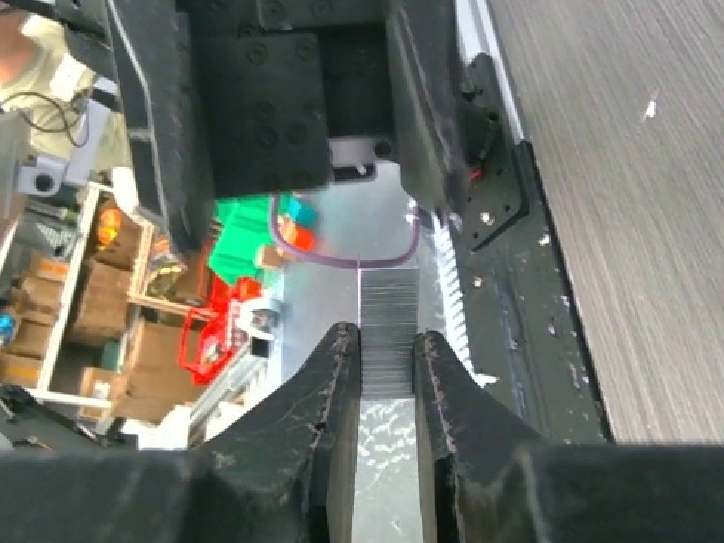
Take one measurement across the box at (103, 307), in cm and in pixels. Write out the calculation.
True size ≈ 45.7 cm
Endpoints: (92, 345), (115, 268)
Size in the image = sqrt((115 - 92)^2 + (345 - 268)^2) = 80 px
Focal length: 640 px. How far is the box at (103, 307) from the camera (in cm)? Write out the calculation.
Depth = focal length * true size / size in the image = 640 * 45.7 / 80 = 365.6 cm
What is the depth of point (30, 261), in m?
3.589
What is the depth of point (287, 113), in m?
0.200
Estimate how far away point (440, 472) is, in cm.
7.0
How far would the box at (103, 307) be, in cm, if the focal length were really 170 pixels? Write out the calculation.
Depth = focal length * true size / size in the image = 170 * 45.7 / 80 = 97.1 cm
